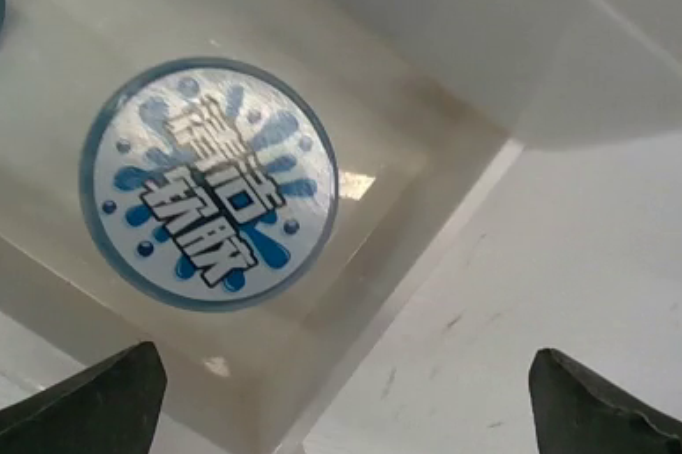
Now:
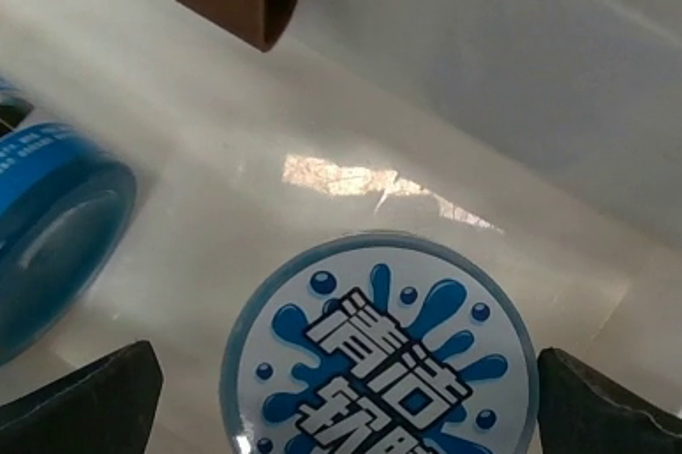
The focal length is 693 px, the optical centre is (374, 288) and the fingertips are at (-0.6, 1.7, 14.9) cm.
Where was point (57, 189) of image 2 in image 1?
out of view
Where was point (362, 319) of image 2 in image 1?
[213, 125]
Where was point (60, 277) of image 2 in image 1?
out of view
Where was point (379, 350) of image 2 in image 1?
[221, 153]
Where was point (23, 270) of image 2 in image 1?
out of view
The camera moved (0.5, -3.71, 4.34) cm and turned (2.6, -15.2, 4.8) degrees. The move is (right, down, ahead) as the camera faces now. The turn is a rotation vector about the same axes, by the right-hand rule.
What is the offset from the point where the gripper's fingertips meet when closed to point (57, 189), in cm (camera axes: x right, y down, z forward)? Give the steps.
Same point in image 1: out of view, so can't triangulate
Depth ≈ 15.1 cm
Right of the camera = (x − centre x) × depth ÷ focal length = (57 − 374) × 15.1 ÷ 693 = -6.9 cm
Down from the camera = (y − centre y) × depth ÷ focal length = (189 − 288) × 15.1 ÷ 693 = -2.2 cm
Offset = (right, down, depth) − fingertips = (-6.9, -2.2, 15.1) − (-0.6, 1.7, 14.9) = (-6.3, -3.9, 0.2) cm
If I closed now, would that point be between the fingertips? no
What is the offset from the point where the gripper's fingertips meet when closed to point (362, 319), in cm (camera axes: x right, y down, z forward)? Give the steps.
Same point in image 1: (213, 125)
Lens distortion: small
With the camera's turn undone = (213, 125) rotated by (-2.6, 15.2, -4.8) degrees = (389, 168)
Disparity in y = 168 − 319 = -151 px
Pixels from centre = 168 − 288 = -120 px
Depth = (focal length × move down − pixels from centre × move ahead) ÷ disparity = (693 × (-3.71) − (-120) × 4.34) ÷ (-151) = (-2571.03 − (-520.8)) ÷ (-151) = -2050.23 ÷ (-151) = 13.6 cm
Right of the camera = (x − centre x) × depth ÷ focal length = (362 − 374) × 13.6 ÷ 693 = -0.2 cm
Down from the camera = (y − centre y) × depth ÷ focal length = (319 − 288) × 13.6 ÷ 693 = 0.6 cm
Offset = (right, down, depth) − fingertips = (-0.2, 0.6, 13.6) − (-0.6, 1.7, 14.9) = (0.4, -1.1, -1.3) cm
If I closed now, would that point be between the fingertips? maybe
